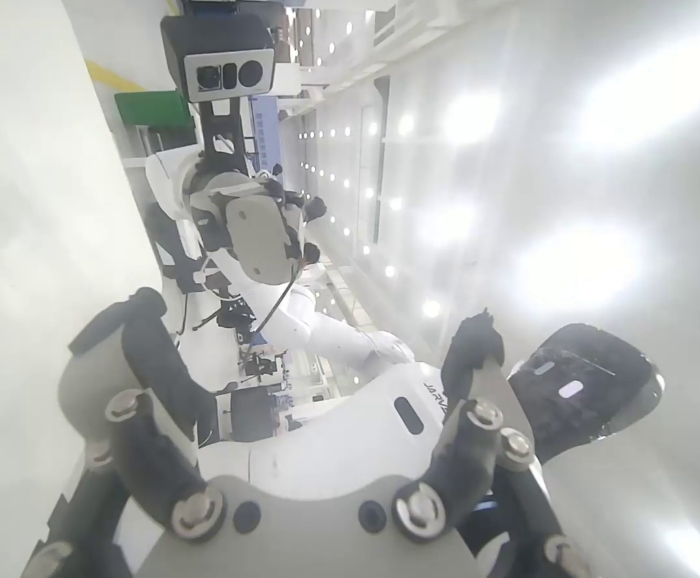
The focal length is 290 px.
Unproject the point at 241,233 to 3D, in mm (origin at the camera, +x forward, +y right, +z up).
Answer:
(182, -71, 35)

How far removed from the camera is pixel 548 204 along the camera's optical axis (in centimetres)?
416.3

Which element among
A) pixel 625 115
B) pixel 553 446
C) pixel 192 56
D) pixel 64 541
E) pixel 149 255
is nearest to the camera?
pixel 64 541

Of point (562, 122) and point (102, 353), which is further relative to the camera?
point (562, 122)

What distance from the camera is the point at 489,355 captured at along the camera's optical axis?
0.103 m

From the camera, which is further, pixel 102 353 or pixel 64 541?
pixel 102 353

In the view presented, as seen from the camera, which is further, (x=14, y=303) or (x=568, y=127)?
(x=568, y=127)

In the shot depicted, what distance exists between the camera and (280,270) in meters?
0.186

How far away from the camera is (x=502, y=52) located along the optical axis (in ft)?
15.113

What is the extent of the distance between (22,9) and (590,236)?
4.738 metres

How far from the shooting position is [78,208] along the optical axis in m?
0.444

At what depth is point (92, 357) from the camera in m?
0.076

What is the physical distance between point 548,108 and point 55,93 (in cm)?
506.8

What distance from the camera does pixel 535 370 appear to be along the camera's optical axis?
567mm

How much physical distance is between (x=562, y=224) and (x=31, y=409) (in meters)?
4.886

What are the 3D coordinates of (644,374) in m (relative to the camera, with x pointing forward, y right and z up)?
(0.498, 0.448, -0.136)

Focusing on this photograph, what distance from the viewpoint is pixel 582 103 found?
3.857 meters

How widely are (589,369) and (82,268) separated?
2.794ft

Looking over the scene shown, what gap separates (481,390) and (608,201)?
464.7 centimetres

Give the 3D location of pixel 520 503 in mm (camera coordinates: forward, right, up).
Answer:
(73, 41, -53)

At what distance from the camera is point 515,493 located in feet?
0.246

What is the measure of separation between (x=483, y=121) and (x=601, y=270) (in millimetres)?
2674

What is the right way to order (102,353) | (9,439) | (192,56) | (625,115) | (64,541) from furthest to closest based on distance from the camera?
(625,115), (9,439), (192,56), (102,353), (64,541)
